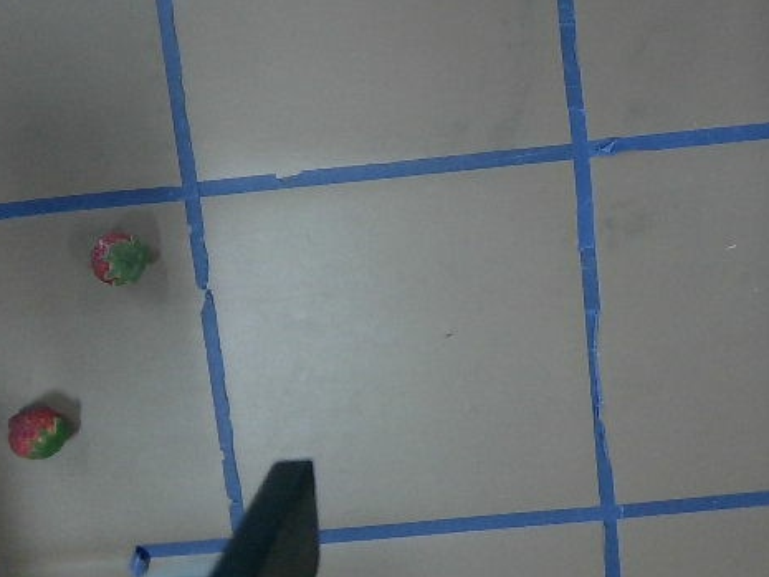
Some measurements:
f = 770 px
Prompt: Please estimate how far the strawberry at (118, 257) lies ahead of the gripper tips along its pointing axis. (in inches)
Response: 11.7

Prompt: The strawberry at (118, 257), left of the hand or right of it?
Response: left

